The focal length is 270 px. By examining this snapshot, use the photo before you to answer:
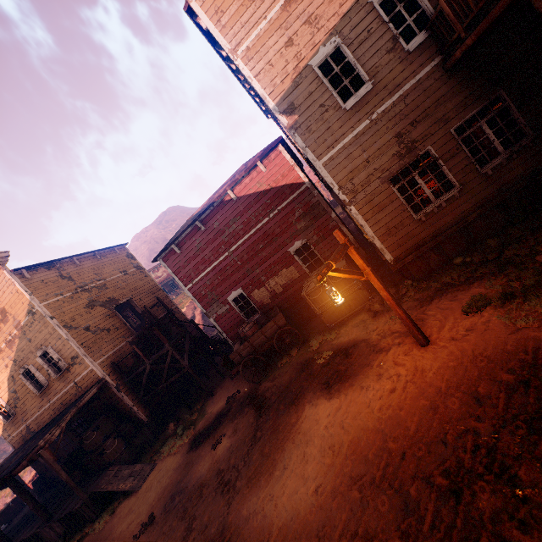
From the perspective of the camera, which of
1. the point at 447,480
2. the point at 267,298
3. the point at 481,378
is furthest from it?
the point at 267,298

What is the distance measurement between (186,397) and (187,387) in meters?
0.59

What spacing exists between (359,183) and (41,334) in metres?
16.7

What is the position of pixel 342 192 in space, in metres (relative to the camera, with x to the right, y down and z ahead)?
(2.23, -2.44, 8.45)

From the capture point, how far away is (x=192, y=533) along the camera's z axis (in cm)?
639

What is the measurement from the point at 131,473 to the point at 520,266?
49.5ft

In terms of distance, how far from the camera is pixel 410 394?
5422mm

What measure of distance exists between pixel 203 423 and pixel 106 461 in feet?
15.9

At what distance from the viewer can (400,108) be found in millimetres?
7605

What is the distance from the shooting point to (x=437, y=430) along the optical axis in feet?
14.6

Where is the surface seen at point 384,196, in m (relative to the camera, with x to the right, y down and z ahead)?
(3.45, -2.29, 8.27)

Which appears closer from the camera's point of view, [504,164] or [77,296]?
[504,164]

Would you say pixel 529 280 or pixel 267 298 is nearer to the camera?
pixel 529 280

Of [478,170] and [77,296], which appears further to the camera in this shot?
[77,296]

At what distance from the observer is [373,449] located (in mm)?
4953

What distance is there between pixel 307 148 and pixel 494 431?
779cm

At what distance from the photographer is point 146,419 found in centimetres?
1421

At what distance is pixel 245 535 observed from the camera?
5.30m

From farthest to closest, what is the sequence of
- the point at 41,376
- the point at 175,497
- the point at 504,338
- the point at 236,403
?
the point at 41,376, the point at 236,403, the point at 175,497, the point at 504,338

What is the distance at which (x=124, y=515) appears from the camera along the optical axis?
9438 mm

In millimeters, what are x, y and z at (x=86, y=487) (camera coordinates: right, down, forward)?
(-8002, 9400, 11773)

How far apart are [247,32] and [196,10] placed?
1.66m

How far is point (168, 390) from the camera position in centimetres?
1596
